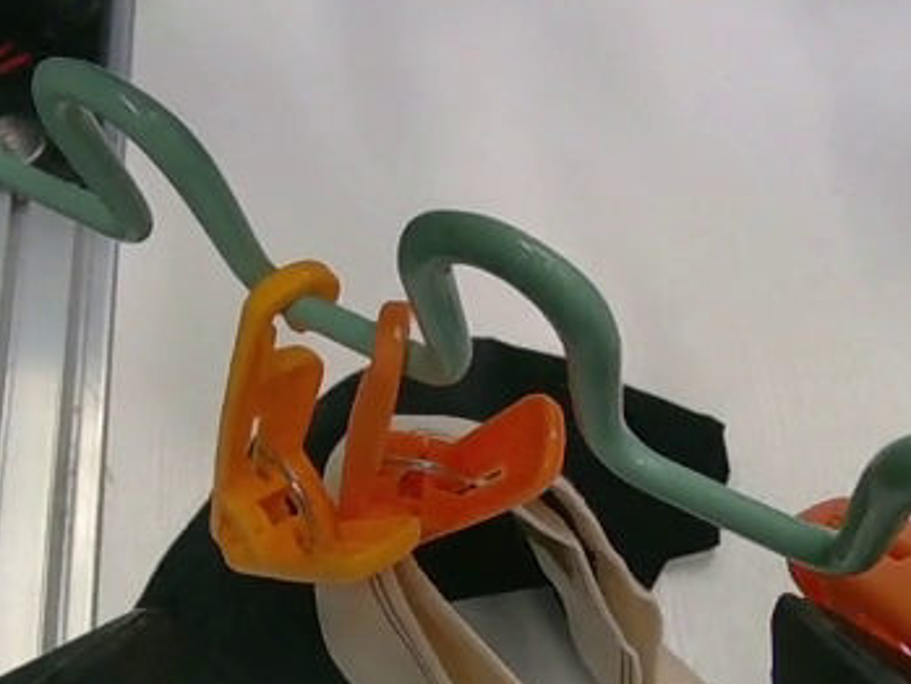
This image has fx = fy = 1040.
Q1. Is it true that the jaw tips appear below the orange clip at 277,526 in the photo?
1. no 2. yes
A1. 2.

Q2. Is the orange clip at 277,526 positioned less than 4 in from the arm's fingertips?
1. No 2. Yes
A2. 2.

